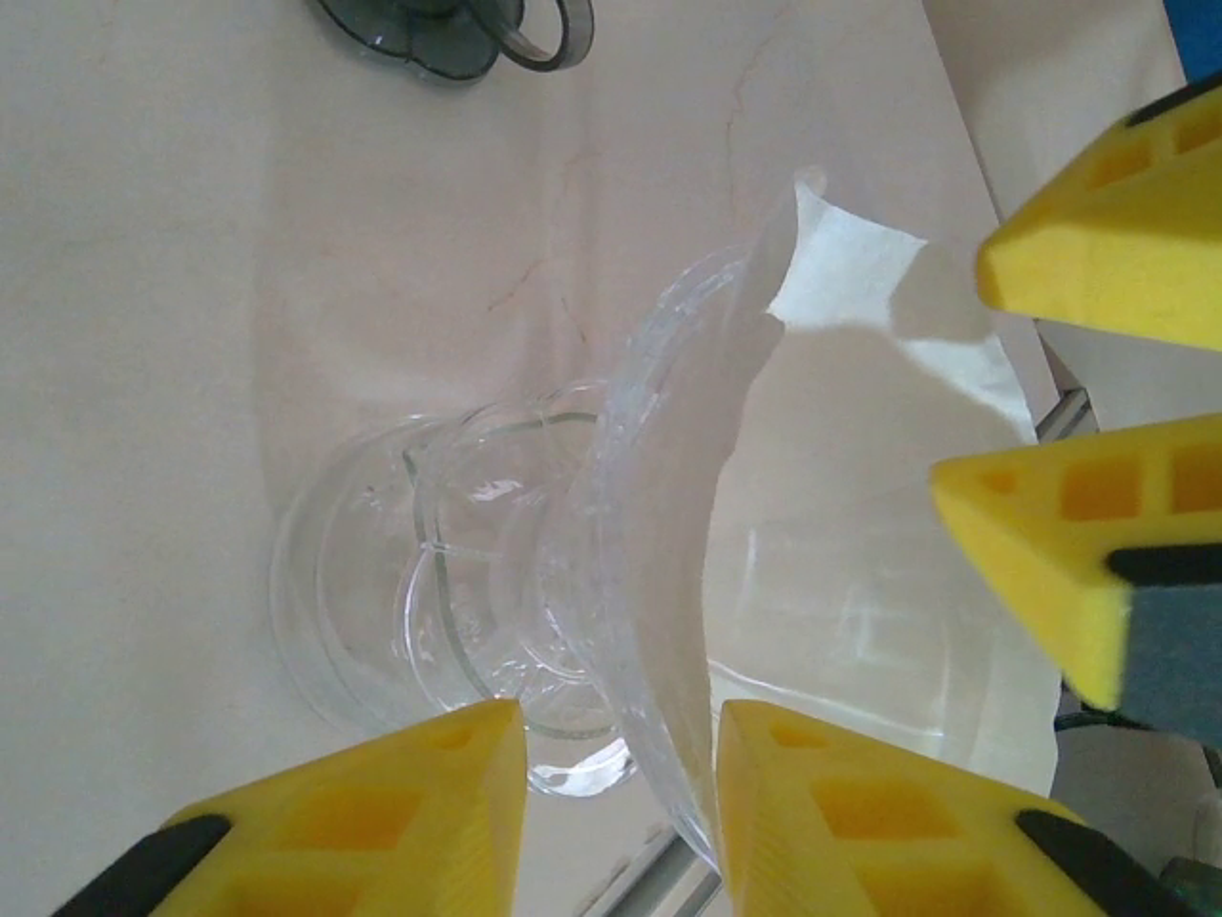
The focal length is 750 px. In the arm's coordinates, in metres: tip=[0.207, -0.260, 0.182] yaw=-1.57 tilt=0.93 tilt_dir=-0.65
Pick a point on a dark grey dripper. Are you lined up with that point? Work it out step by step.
Dark grey dripper: pixel (457, 27)
Spot straight below the gripper: (272, 686)
Error right in the picture ≈ 0.037 m
Error up in the picture ≈ 0.239 m
Picture right, in the arm's axes = (cos(yaw), sin(yaw)) = (cos(-1.57), sin(-1.57)) = (0.001, -1.000)
Picture up, in the arm's axes = (-sin(yaw), cos(yaw)) = (1.000, 0.001)
Move = error right · picture right + error up · picture up = 0.037 · (0.001, -1.000) + 0.239 · (1.000, 0.001) = (0.239, -0.037) m
Goal = tip + move = (0.207, -0.260) + (0.239, -0.037) = (0.446, -0.297) m
Distance to move = √(0.239² + (-0.037)²) = 0.242 m
Lined up (within 0.02 m)? 0.242 ≥ 0.02, so no
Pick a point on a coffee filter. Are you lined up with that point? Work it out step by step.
Coffee filter: pixel (869, 285)
Spot straight below the gripper: (272, 686)
Error right in the picture ≈ 0.040 m
Error up in the picture ≈ 0.068 m
Picture right, in the arm's axes = (cos(yaw), sin(yaw)) = (cos(-1.57), sin(-1.57)) = (0.001, -1.000)
Picture up, in the arm's axes = (-sin(yaw), cos(yaw)) = (1.000, 0.001)
Move = error right · picture right + error up · picture up = 0.040 · (0.001, -1.000) + 0.068 · (1.000, 0.001) = (0.068, -0.040) m
Goal = tip + move = (0.207, -0.260) + (0.068, -0.040) = (0.275, -0.300) m
Distance to move = √(0.068² + (-0.040)²) = 0.079 m
Lined up (within 0.02 m)? 0.079 ≥ 0.02, so no
